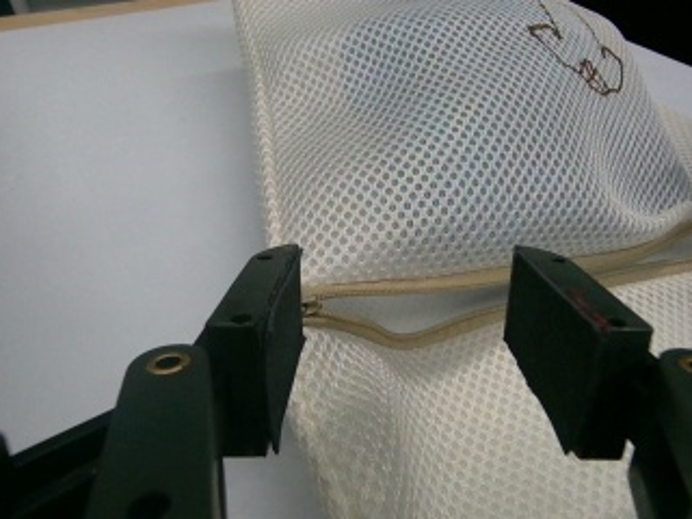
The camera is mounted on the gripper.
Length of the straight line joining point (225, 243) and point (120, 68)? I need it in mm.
About 187 millimeters, straight-line.
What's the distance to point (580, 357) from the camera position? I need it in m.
That's 0.07 meters.
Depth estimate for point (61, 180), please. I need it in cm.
Close to 24 centimeters.
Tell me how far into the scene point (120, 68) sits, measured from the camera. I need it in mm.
Point (120, 68) sits about 316 millimeters away.
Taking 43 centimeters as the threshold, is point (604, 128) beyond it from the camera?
No.
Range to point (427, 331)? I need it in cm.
Estimated at 18 centimeters.
